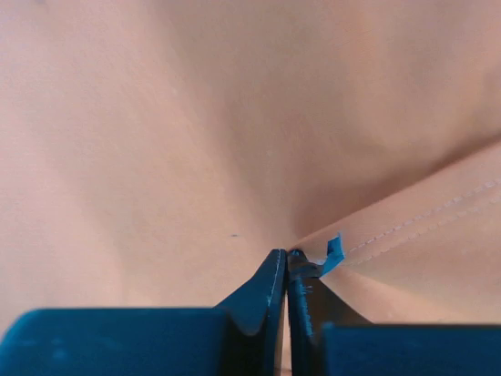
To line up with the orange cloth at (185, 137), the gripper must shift left.
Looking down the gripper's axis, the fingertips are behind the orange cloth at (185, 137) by 44 millimeters.
